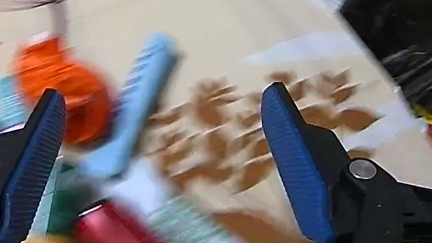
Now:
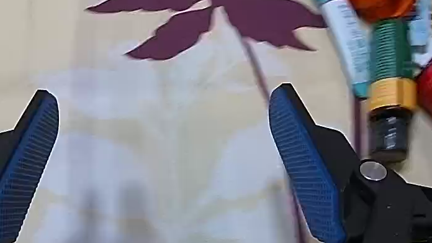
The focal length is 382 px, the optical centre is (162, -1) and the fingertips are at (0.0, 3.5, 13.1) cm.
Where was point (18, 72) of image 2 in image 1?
out of view
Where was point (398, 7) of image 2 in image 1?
[83, 130]
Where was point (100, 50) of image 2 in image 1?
out of view
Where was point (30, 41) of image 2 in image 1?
out of view
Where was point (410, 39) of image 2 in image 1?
[84, 175]
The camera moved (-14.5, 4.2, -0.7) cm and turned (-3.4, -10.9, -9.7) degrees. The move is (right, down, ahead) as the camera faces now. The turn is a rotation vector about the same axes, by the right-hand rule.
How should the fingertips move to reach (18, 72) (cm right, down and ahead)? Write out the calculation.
Same point in image 1: out of view, so can't triangulate
Estimated depth ≈ 18.7 cm
Right of the camera ≈ -7.5 cm
Down from the camera ≈ 3.8 cm
From the fingertips = (right, down, depth) - fingertips = (-7.5, 3.8, 18.7) - (0.0, 3.5, 13.1) = (-7.5, 0.3, 5.6) cm
Between the fingers? no
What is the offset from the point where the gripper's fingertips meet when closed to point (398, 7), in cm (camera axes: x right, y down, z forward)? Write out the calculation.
Same point in image 1: (83, 130)
Lens distortion: too large to triangulate
Estimated depth ≈ 18.5 cm
Right of the camera ≈ 13.2 cm
Down from the camera ≈ 0.5 cm
From the fingertips = (right, down, depth) - fingertips = (13.2, 0.5, 18.5) - (0.0, 3.5, 13.1) = (13.2, -3.0, 5.4) cm
Between the fingers? no
